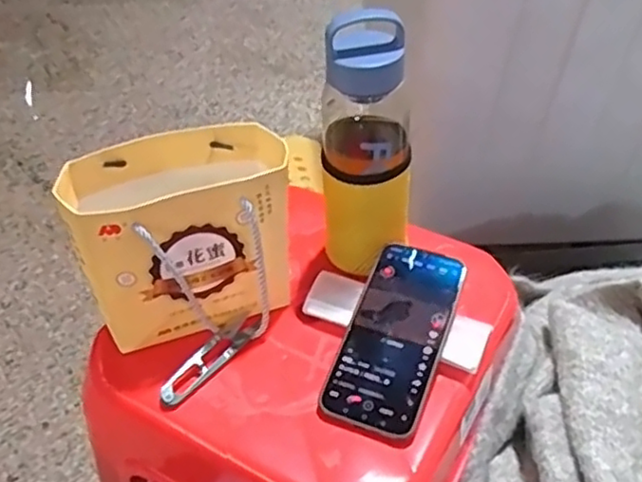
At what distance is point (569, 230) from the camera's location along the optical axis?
1.019m

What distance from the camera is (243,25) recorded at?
198.7 centimetres

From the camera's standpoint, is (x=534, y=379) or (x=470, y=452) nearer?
(x=470, y=452)

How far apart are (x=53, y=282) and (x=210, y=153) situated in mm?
834

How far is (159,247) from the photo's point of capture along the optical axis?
47.5 centimetres

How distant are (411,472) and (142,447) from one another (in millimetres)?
223

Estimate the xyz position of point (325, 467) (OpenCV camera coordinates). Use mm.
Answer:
(3, 163, 474)

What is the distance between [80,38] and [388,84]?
5.701 ft

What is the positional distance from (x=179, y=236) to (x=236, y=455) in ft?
0.552

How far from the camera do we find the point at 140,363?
1.753 feet

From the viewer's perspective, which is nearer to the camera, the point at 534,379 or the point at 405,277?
the point at 405,277

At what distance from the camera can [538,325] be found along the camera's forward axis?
0.669 metres

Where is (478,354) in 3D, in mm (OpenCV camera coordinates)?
(124, 89, 518)

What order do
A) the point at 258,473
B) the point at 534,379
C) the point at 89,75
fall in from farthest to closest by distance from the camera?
the point at 89,75, the point at 534,379, the point at 258,473

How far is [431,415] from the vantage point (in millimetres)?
505

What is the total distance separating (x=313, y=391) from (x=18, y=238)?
3.291ft

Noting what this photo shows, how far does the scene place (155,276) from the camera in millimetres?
493

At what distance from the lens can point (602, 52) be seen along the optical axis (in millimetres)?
789

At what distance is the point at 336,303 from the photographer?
566 millimetres

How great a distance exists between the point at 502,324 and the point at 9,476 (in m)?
0.780

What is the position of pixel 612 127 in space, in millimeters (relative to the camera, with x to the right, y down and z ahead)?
(383, -149, 865)

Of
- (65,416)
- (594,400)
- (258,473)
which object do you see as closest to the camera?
(258,473)
